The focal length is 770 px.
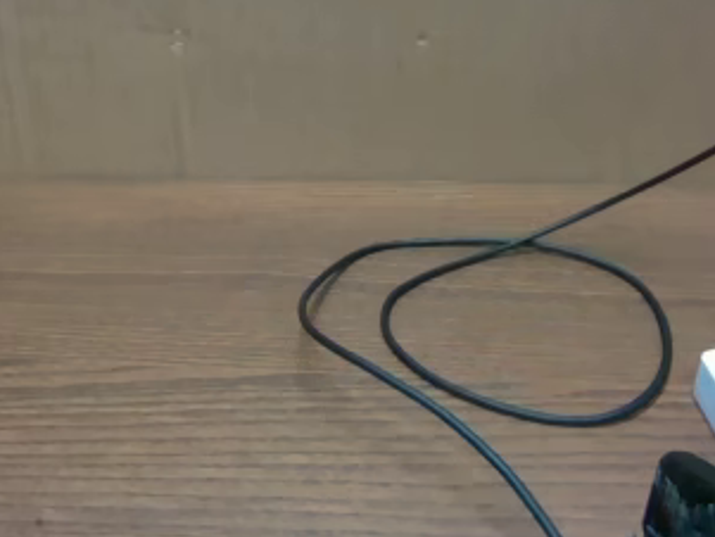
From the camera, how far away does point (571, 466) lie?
14.02 inches

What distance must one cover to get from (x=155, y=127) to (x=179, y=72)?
52 millimetres

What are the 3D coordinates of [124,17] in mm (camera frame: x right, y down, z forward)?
(-181, -194, 569)

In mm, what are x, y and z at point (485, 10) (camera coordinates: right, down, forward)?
(92, -188, 560)

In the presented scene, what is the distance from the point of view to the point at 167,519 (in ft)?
1.075

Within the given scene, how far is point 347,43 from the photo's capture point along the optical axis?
1.885 feet

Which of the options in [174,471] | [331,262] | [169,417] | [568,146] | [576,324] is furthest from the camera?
[568,146]

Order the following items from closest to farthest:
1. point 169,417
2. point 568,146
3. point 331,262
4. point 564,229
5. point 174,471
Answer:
1. point 174,471
2. point 169,417
3. point 331,262
4. point 564,229
5. point 568,146

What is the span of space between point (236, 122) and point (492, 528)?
0.388 m

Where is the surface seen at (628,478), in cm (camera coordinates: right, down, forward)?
(11.4, 8.9, 35.1)

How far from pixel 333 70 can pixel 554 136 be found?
177mm

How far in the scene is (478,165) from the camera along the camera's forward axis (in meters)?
0.617

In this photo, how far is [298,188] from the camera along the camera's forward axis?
613mm

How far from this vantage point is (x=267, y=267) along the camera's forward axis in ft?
1.656

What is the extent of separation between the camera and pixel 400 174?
624 millimetres

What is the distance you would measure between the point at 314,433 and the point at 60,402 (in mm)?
133

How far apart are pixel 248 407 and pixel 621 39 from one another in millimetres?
384

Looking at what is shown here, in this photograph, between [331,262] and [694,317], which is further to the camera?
[331,262]

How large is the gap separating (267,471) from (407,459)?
0.063 metres

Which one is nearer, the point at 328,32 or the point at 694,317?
the point at 694,317

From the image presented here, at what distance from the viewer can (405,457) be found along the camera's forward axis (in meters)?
0.360

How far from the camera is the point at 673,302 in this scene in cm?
46.9

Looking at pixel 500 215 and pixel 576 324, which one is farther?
pixel 500 215
